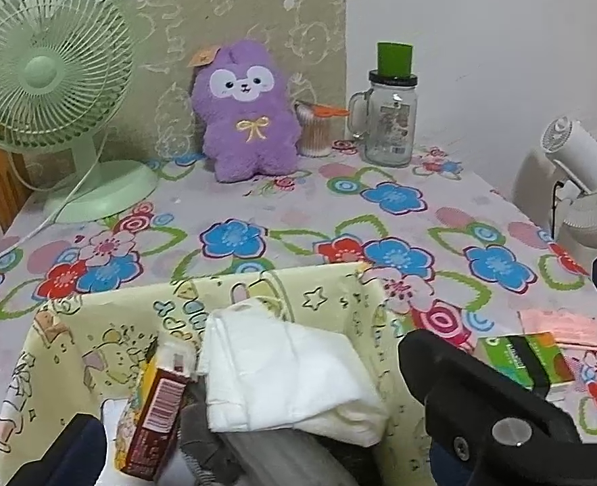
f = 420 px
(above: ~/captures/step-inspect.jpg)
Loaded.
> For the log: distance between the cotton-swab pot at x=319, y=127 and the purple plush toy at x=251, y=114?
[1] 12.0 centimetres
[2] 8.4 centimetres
[1]
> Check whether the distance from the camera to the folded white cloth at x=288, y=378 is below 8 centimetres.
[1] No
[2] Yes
[1]
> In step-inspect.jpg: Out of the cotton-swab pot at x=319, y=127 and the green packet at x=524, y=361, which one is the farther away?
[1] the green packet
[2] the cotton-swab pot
[2]
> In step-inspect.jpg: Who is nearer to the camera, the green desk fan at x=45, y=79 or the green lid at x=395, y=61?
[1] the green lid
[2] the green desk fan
[2]
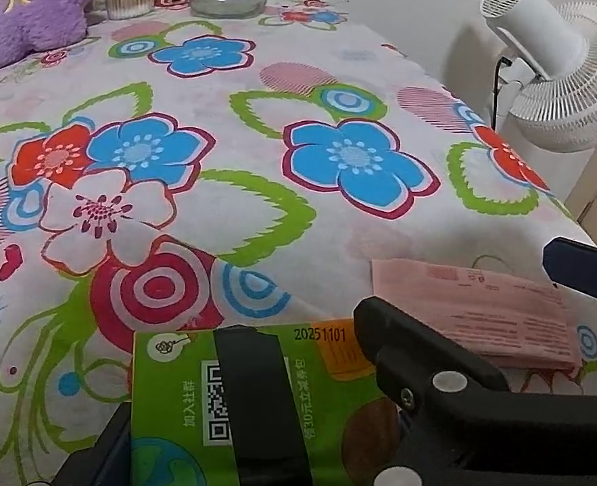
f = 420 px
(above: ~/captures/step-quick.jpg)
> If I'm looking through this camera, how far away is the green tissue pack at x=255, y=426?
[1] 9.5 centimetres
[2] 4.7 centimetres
[1]
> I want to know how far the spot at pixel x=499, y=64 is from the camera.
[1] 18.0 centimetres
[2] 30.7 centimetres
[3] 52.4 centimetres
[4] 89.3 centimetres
[3]
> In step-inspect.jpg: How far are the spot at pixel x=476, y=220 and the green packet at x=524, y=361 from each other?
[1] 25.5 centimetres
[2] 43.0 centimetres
[1]
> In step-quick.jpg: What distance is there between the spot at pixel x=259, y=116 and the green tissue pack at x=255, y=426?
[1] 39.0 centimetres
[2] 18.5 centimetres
[2]
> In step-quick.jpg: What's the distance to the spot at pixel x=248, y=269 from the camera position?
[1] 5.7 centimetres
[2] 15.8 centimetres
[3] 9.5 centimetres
[2]
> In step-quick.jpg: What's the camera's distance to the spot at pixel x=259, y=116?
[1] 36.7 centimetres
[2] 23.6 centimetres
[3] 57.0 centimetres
[2]
